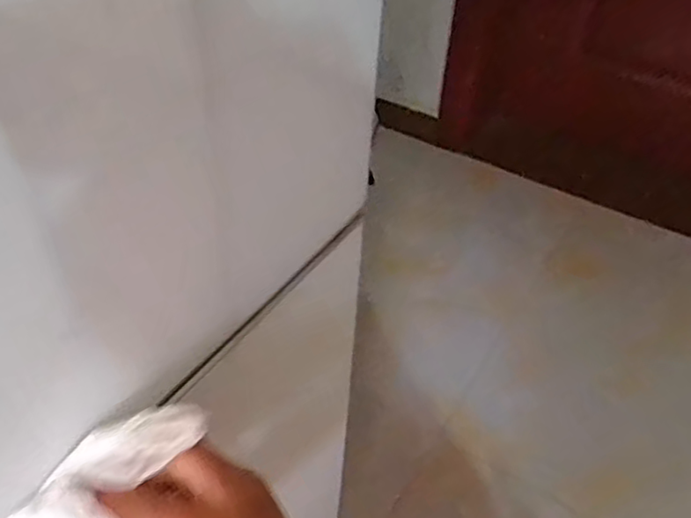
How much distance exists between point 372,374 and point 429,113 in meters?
0.775

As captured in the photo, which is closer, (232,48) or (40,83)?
(40,83)

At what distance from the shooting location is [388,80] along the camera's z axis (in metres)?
1.704

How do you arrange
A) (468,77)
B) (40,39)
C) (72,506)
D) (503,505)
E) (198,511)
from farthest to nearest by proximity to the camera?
(468,77) → (503,505) → (198,511) → (72,506) → (40,39)

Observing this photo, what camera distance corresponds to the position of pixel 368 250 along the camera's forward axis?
1429 millimetres

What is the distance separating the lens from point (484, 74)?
1.523m

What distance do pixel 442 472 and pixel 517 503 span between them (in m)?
0.134

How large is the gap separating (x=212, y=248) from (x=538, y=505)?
984 mm

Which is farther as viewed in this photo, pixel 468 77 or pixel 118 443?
pixel 468 77

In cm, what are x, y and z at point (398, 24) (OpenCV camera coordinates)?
(12.3, -55.4, 159.8)

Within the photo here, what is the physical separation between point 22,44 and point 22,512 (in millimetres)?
209

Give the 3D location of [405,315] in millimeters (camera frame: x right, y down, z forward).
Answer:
(126, 120, 1418)

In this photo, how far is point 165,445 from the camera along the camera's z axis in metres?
0.322

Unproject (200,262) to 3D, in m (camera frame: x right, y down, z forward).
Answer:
(-0.077, 0.002, 0.351)

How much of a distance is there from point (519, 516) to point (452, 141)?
0.966 m

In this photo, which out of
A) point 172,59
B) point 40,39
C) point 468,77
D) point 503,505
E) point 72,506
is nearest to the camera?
point 40,39

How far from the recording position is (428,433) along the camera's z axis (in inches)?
46.68

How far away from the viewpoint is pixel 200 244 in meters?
0.346

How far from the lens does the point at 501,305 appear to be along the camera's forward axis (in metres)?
1.539

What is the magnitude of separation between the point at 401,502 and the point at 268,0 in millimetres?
1047

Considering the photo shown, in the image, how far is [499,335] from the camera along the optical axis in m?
1.579

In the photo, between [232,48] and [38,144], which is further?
[232,48]

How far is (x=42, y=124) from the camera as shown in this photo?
9.09 inches
